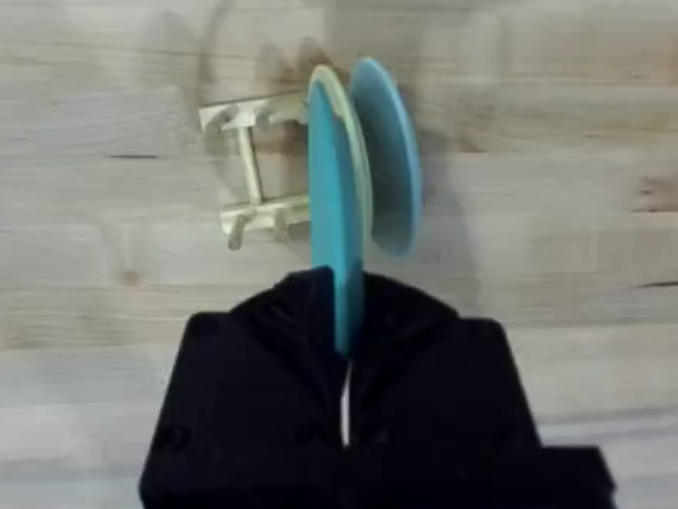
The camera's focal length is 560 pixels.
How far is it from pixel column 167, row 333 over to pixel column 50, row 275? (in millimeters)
88 millimeters
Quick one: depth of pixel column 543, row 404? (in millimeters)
461 millimeters
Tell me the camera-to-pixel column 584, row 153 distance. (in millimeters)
397 millimeters
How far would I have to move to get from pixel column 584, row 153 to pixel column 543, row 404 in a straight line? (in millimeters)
204 millimeters
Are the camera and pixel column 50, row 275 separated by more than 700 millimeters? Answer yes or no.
no
